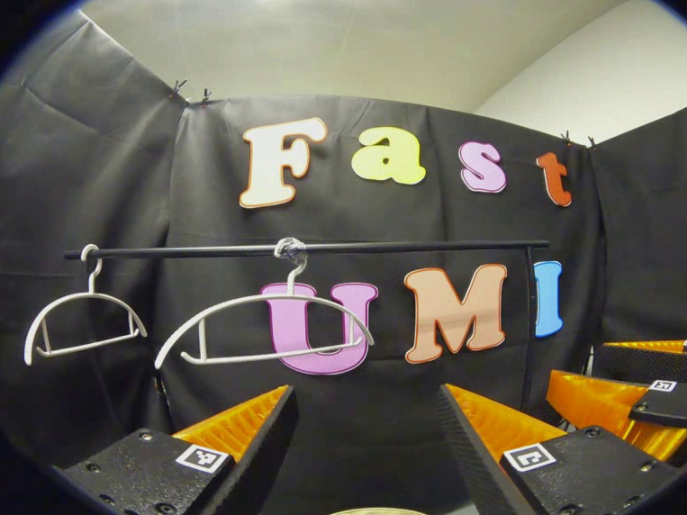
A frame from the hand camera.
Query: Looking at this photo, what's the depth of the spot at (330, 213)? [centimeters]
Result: It's roughly 75.5 centimeters from the lens.
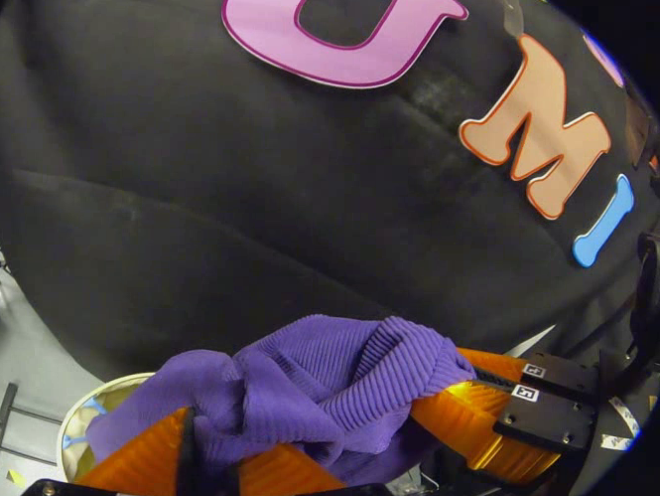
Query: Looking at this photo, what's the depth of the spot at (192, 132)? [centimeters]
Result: It's roughly 33.0 centimeters from the lens.
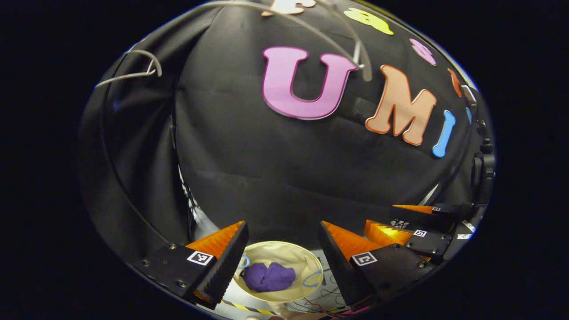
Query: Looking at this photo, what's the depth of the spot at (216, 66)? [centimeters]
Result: It's roughly 34.4 centimeters from the lens.
